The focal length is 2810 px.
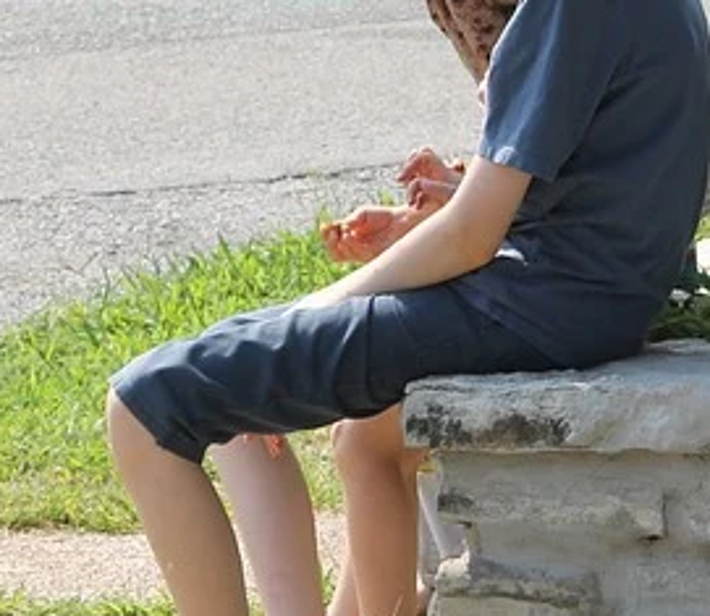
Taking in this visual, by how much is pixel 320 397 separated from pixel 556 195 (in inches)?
14.4

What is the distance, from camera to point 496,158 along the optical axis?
3250mm

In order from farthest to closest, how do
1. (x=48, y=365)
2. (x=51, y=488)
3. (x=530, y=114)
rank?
(x=48, y=365), (x=51, y=488), (x=530, y=114)

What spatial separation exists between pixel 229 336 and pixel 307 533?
1.02 feet

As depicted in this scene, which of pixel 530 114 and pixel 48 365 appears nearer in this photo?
pixel 530 114

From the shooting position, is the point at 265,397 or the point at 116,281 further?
the point at 116,281

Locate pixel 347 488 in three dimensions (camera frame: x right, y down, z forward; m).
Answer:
(-0.01, 0.24, 3.73)

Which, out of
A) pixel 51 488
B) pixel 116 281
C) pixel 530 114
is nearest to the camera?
pixel 530 114

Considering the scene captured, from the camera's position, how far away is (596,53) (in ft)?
10.7

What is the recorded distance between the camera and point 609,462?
10.6ft

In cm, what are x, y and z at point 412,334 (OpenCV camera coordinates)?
(7, 3, 331)

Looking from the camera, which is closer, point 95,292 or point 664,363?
point 664,363

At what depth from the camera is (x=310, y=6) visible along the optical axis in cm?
1235

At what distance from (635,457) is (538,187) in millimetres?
348

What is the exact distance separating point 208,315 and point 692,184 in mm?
2933

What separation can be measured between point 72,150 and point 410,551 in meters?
5.39

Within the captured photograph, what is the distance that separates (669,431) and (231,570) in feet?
1.94

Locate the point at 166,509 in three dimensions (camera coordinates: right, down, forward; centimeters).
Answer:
(-23, 24, 340)

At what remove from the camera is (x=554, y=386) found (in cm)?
321

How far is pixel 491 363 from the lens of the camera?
332 centimetres

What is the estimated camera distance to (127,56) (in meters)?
11.0

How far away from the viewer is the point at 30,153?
8.94 meters

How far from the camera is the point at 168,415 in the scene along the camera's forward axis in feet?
11.0
